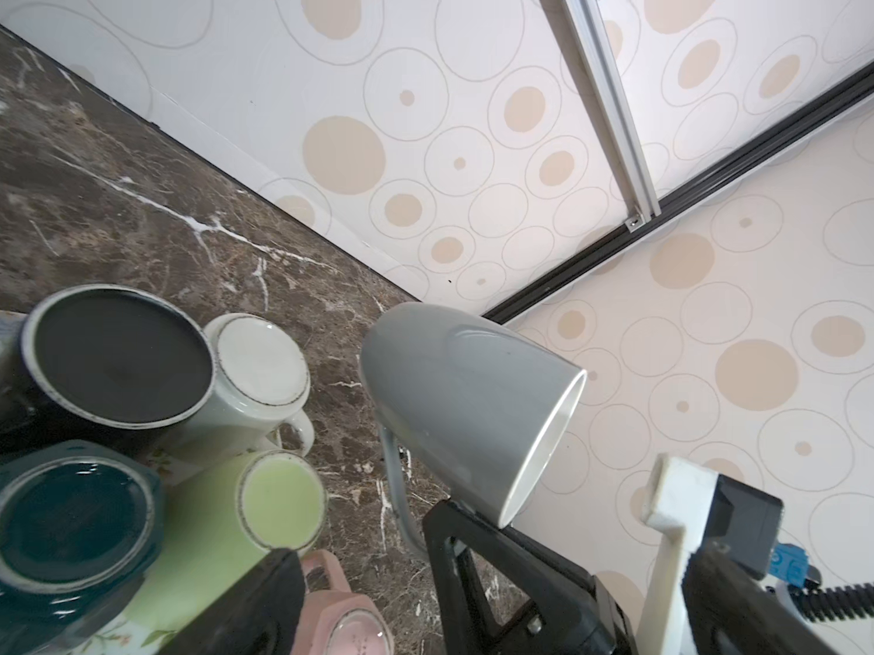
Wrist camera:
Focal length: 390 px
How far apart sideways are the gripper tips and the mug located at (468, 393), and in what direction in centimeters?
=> 1.0 centimeters to the left
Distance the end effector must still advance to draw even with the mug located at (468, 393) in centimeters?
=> 8.1 centimeters
